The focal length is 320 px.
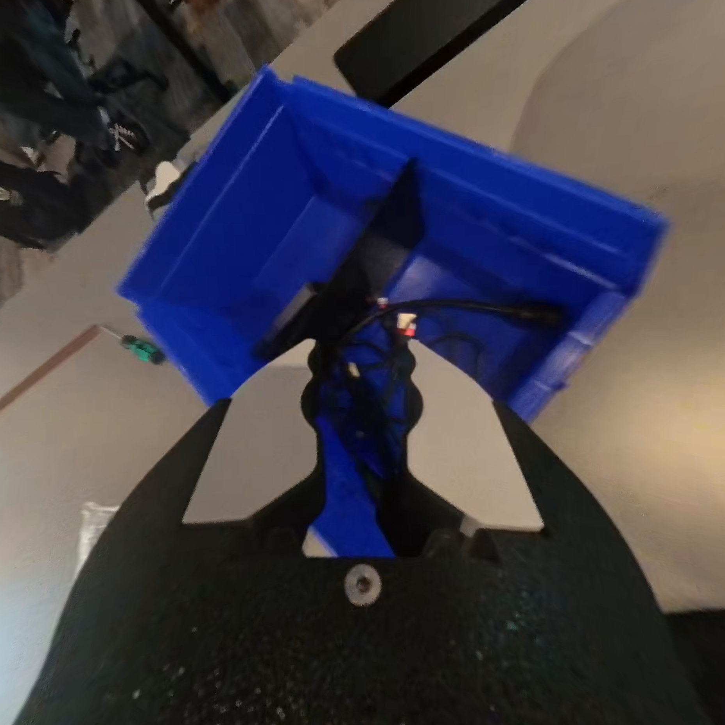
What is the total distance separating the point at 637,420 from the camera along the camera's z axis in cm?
20.7

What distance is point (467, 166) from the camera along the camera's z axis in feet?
0.587

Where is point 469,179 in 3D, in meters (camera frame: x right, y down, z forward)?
(0.063, -0.108, 0.187)

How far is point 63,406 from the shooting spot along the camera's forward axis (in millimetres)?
414

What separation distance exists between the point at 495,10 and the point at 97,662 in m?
0.478

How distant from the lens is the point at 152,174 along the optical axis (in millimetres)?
386

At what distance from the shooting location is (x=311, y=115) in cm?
24.5

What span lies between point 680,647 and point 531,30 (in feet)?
1.502

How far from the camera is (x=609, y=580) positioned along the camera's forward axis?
5.4cm

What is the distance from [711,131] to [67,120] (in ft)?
7.251

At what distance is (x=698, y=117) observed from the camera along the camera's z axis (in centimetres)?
22.4

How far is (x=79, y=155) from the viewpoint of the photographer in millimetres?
1777

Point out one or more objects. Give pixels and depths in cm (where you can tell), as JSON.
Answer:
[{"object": "green-handled screwdriver", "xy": [142, 347], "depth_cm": 35.3}, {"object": "black divider", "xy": [394, 209], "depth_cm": 21.6}, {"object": "red-and-white plug", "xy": [406, 323], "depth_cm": 26.0}, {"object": "dark flat hub", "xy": [293, 319]}, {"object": "blue bin", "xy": [227, 234], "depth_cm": 28.6}]

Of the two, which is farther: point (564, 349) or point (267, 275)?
point (267, 275)

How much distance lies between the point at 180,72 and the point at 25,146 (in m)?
1.297

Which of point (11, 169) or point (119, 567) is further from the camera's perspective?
point (11, 169)

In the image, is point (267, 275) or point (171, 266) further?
point (267, 275)

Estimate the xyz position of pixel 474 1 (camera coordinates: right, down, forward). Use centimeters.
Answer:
(10.7, -34.3, 30.3)
